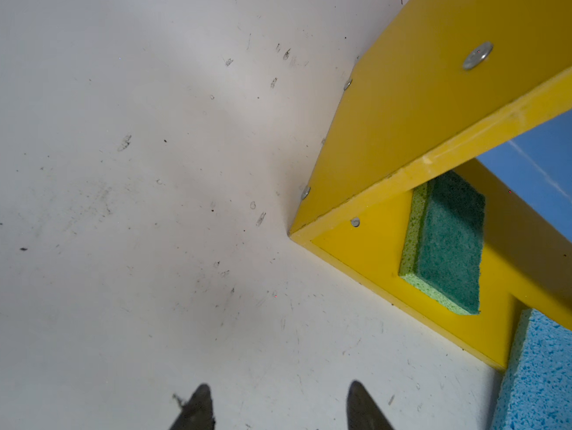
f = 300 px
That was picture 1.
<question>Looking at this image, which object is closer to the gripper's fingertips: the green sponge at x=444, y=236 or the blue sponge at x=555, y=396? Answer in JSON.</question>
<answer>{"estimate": "green sponge"}</answer>
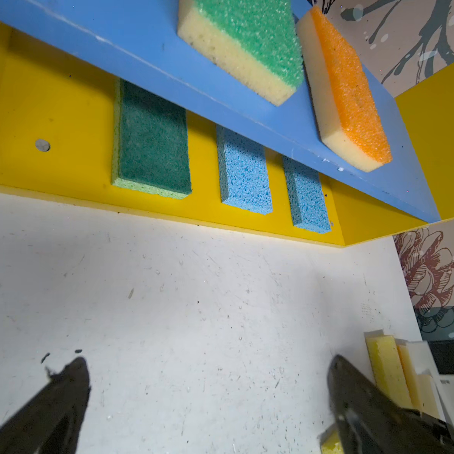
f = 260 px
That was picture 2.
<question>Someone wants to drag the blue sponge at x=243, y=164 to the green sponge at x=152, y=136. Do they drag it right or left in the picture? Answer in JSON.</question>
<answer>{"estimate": "left"}</answer>
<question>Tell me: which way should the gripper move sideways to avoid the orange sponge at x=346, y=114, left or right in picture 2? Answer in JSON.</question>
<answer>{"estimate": "left"}</answer>
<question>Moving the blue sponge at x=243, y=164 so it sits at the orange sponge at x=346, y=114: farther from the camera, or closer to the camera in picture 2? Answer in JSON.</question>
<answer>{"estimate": "closer"}</answer>
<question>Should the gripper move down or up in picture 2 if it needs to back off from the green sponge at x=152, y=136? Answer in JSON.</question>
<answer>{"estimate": "down"}</answer>
